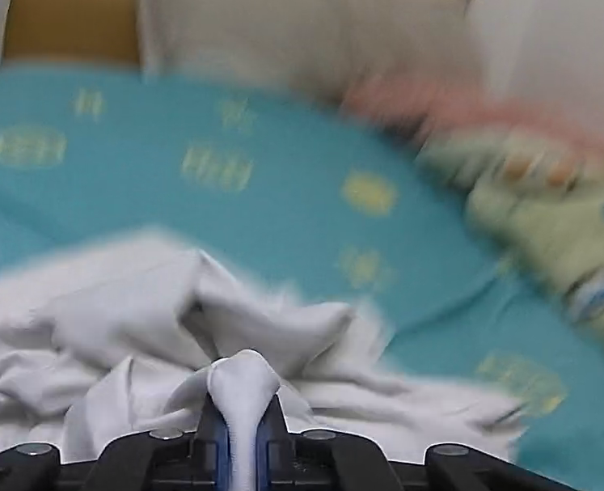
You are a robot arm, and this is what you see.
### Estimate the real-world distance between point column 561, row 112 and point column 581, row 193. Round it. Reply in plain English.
About 0.60 metres apart.

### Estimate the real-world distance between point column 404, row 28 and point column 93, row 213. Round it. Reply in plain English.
About 0.79 metres apart.

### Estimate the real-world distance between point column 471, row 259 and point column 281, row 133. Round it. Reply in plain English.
About 0.33 metres apart.

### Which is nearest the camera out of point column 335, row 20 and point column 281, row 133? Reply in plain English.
Point column 281, row 133 is the nearer one.

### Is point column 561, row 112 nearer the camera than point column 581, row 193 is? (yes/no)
no

